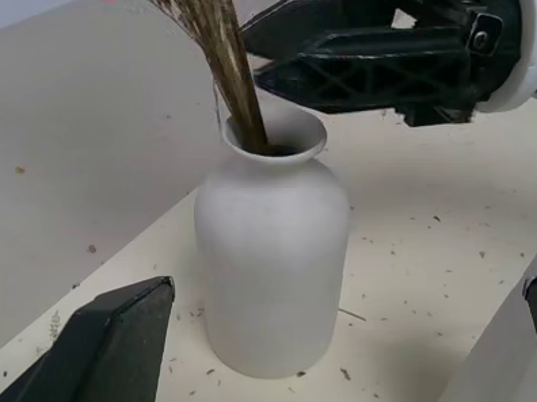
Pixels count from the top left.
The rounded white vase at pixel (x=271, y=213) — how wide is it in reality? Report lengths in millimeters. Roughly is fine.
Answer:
69 millimetres
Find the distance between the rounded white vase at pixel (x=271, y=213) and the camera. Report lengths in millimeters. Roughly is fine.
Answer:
226 millimetres
